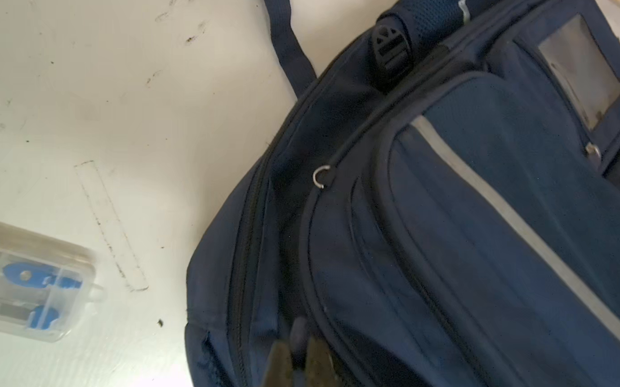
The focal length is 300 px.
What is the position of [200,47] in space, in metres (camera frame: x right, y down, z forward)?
(-0.085, -0.105, 0.227)

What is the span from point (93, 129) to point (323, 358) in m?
0.209

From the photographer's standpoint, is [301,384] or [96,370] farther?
[96,370]

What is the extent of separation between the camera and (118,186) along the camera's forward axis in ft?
0.662

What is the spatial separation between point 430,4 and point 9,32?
0.286 m

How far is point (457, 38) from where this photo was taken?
0.191 meters

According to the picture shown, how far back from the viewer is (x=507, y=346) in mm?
124

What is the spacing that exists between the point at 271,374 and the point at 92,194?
18.7cm

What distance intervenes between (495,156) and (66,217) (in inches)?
10.23

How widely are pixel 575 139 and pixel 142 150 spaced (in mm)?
291

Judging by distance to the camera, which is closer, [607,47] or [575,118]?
[575,118]

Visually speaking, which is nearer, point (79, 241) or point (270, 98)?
point (79, 241)

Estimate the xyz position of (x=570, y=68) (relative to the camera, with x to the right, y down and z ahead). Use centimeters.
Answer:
(18.5, -8.3, 21.9)

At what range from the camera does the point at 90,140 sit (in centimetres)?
19.8

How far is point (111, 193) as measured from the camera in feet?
0.658

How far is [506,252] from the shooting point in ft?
0.451

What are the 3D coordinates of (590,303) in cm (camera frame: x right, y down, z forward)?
(12.7, 4.6, 14.2)

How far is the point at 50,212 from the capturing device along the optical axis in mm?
189

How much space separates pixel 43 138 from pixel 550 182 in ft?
1.016

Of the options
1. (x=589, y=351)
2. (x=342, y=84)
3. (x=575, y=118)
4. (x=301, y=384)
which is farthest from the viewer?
(x=575, y=118)

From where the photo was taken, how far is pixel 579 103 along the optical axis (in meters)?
0.216

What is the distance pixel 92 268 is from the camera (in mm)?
195

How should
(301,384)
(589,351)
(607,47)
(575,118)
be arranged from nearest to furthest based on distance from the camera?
(301,384) < (589,351) < (575,118) < (607,47)
